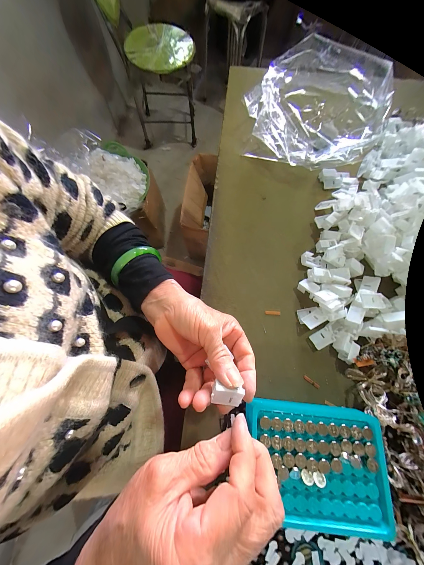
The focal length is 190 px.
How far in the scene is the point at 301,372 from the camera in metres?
0.247

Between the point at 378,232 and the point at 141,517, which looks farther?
the point at 378,232

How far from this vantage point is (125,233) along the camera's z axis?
264mm

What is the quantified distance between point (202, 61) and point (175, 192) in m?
0.909

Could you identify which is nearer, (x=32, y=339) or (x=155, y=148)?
(x=32, y=339)

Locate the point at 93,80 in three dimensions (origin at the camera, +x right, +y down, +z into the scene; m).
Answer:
(-0.652, -1.114, 1.034)

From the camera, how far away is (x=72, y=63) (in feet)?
3.025

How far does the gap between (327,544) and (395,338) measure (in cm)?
23.4

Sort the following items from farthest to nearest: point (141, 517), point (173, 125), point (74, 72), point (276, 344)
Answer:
point (173, 125) → point (74, 72) → point (276, 344) → point (141, 517)

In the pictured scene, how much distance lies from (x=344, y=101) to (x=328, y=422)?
509 mm

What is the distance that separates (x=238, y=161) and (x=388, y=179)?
26.3 cm

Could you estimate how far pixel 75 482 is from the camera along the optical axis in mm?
224

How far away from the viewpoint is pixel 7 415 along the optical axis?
0.288 feet

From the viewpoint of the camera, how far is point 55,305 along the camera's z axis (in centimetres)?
14.1

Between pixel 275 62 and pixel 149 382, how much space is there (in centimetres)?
57.1

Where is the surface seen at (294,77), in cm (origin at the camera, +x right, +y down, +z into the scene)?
(16.2, -40.6, 37.1)

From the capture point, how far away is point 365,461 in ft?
0.604

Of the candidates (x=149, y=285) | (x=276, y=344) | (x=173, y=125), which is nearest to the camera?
(x=149, y=285)

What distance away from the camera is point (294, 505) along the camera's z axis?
7.02 inches

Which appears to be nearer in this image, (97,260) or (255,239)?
(97,260)

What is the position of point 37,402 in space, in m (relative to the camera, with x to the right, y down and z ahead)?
(-0.095, 0.066, 0.102)

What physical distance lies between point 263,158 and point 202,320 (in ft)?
1.089

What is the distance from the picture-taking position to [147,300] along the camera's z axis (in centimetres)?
22.0
